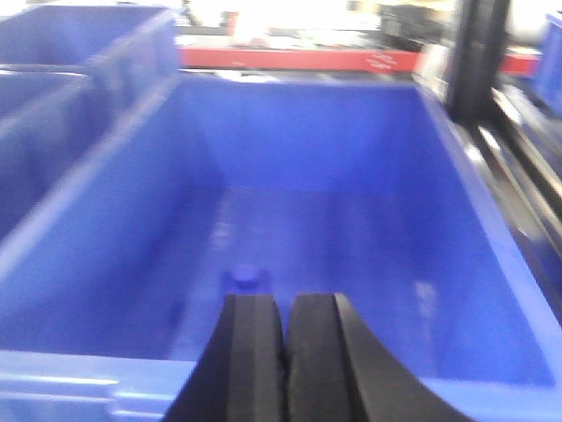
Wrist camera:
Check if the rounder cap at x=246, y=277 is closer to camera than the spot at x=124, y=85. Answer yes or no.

Yes

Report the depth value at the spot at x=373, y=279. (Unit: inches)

Around 20.5 in

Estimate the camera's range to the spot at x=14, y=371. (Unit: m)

Around 0.233 m

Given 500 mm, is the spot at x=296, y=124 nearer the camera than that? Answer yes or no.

No

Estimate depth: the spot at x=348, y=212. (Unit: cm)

Around 63.2 cm

